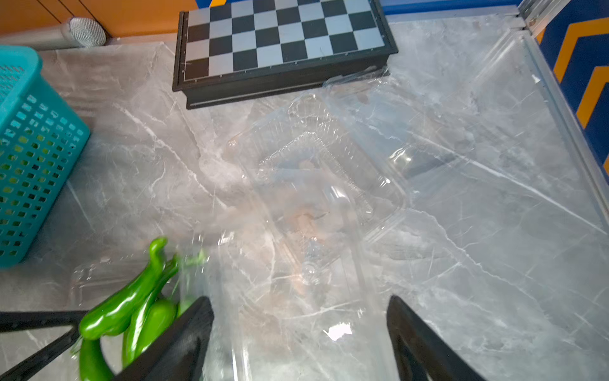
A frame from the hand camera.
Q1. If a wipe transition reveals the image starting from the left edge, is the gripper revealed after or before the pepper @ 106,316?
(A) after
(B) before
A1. (A)

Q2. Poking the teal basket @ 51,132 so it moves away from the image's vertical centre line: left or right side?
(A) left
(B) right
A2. (B)

